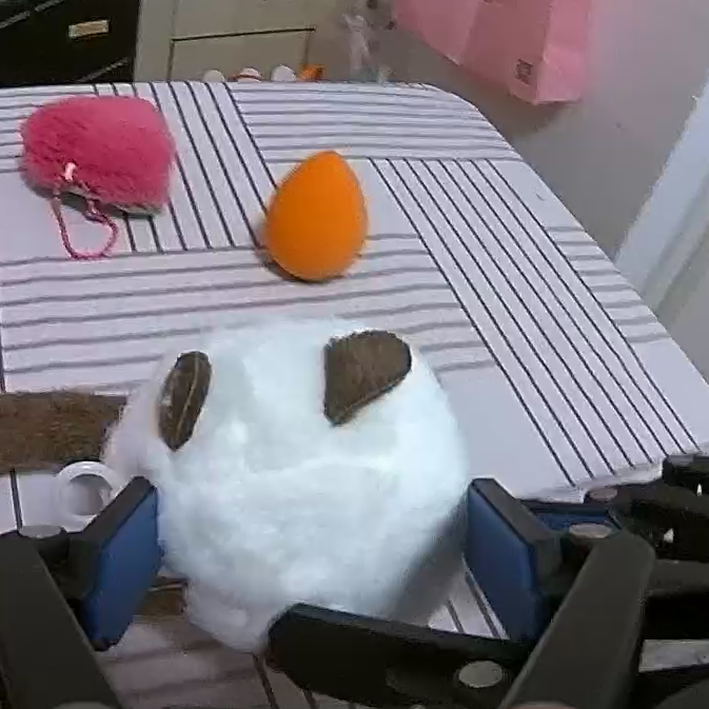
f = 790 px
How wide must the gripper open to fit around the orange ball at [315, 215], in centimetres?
Roughly 4.4 centimetres.

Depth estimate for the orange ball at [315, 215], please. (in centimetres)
I'd estimate 29.0 centimetres.

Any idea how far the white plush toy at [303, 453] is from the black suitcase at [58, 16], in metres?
Approximately 0.783 metres.

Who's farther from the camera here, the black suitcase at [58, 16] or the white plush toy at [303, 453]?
The black suitcase is the more distant one.

